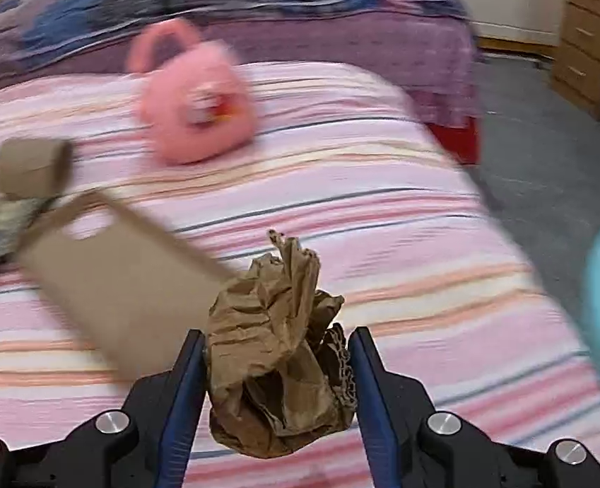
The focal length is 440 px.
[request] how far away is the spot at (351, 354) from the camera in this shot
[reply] 4.4 inches
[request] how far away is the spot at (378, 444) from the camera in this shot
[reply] 3.1 inches
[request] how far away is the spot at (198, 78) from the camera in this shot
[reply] 10.3 inches
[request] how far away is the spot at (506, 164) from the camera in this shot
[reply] 49.5 inches
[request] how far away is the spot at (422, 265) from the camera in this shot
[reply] 8.4 inches
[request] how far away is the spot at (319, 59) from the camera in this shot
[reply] 32.2 inches
